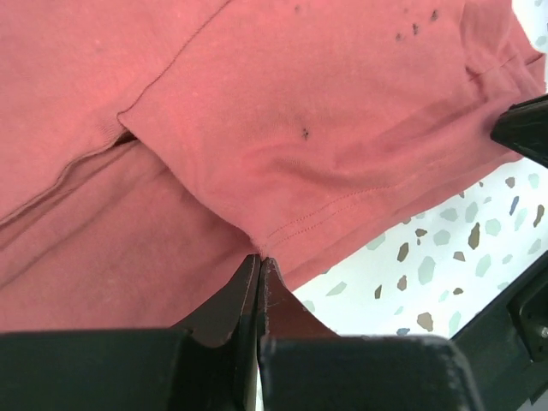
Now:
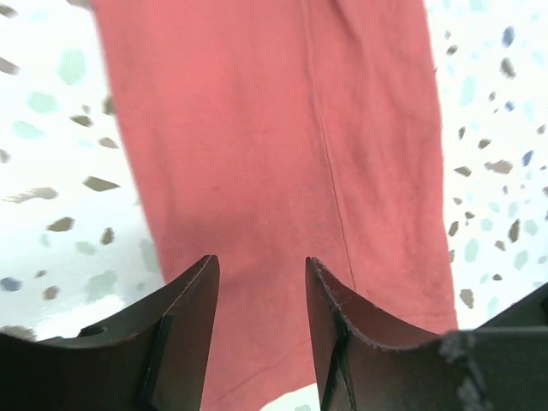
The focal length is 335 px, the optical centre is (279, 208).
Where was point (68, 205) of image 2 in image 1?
out of view
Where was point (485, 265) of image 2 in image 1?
[444, 281]
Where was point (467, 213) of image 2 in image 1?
[418, 230]
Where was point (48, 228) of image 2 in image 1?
out of view
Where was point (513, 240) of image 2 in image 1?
[473, 246]
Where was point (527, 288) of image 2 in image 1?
[491, 294]
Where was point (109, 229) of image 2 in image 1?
out of view
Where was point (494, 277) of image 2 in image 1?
[454, 292]
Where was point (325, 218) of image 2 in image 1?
hidden
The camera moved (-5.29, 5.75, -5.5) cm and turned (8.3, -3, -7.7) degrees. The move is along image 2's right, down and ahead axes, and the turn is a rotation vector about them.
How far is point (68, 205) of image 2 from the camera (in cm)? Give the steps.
Match in image 1: out of view, so can't triangulate
Depth by eye ≈ 18.9 cm
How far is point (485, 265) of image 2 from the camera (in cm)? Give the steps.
Match in image 1: (444, 281)
Lens distortion: small
Corrected for the turn = (444, 281) rotated by (-8.3, 3, 7.7) degrees = (460, 362)
Parallax in y = 362 - 265 = 97 px
Pixels from centre = 362 - 208 = 154 px
Depth = (focal length · move down - pixels from centre · move ahead) / parallax = (335 · 5.75 - 154 · (-5.5)) / 97 = (1926.25 - (-847)) / 97 = 2773.25 / 97 = 28.6 cm
